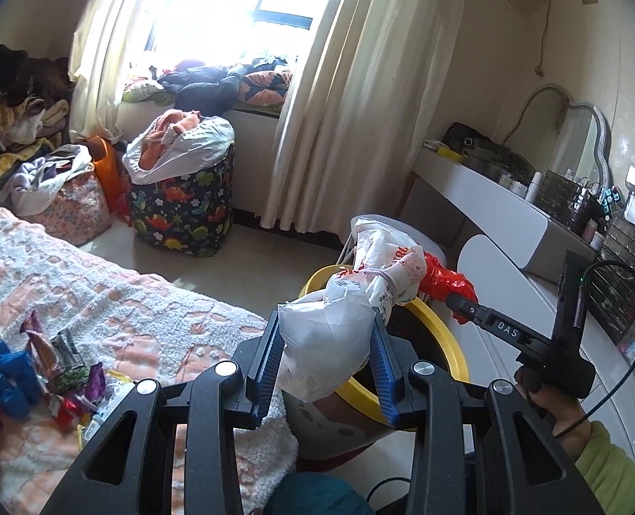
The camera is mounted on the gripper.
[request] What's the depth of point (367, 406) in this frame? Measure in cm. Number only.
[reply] 21.9
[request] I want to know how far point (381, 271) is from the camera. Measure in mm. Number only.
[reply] 165
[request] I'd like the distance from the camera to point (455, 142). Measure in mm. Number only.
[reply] 1128
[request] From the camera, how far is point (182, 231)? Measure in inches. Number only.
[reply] 41.9
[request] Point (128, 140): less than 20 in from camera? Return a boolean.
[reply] False
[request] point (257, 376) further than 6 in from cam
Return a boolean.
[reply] False
